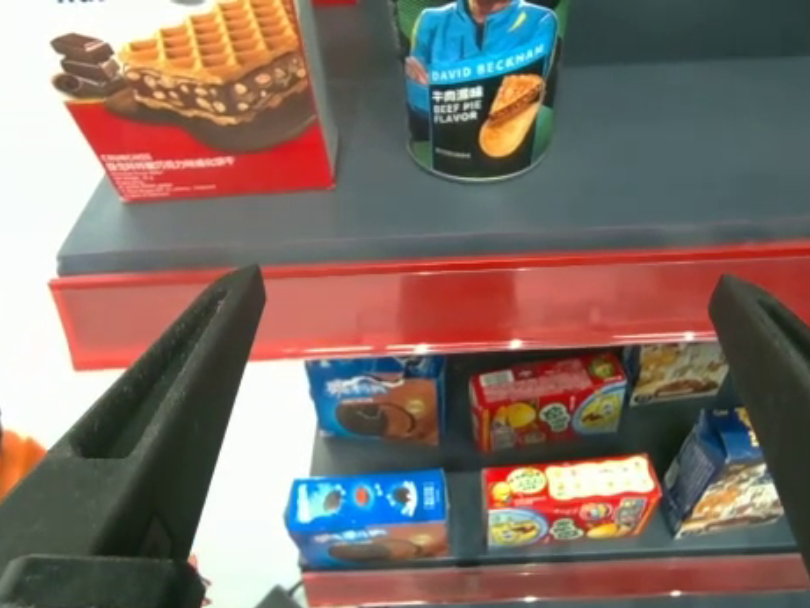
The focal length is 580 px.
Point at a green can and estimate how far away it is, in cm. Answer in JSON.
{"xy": [484, 88], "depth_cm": 21.7}
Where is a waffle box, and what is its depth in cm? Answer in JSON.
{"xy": [195, 97], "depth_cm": 21.2}
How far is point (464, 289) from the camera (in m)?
0.228
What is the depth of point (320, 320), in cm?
23.2
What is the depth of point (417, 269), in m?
0.225
